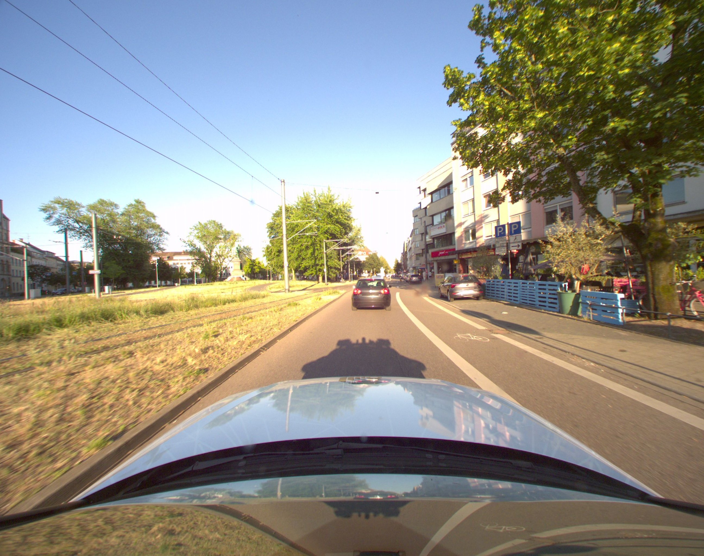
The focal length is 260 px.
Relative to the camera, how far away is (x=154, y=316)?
36.6ft

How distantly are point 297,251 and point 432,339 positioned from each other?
133 feet

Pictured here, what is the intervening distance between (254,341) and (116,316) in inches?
296

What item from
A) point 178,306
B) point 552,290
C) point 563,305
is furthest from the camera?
point 178,306

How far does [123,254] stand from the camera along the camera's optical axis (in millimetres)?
59124

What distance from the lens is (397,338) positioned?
6.42 m

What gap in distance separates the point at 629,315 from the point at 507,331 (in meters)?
3.74

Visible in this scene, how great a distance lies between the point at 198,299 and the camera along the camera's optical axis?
49.5 ft

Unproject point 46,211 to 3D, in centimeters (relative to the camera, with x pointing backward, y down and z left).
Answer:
(-4984, -1205, 5871)

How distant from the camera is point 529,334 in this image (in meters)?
6.53

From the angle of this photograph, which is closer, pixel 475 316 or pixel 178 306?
pixel 475 316

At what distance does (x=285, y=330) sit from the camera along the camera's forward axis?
7110 mm

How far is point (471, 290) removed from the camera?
1349 cm

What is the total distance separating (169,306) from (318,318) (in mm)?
8392

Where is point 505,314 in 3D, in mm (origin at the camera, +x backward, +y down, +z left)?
(-9286, 1331, -5231)

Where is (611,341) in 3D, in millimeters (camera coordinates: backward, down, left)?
(-5460, 1335, -5276)

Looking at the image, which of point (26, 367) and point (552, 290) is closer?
point (26, 367)

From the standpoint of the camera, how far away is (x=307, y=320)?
906cm

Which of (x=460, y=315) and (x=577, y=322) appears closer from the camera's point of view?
(x=577, y=322)

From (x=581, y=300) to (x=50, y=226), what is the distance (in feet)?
261

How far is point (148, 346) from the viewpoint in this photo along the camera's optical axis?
5.57 metres

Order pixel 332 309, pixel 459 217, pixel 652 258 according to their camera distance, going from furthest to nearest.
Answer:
pixel 459 217 > pixel 332 309 > pixel 652 258

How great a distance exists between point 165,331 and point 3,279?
4029 inches
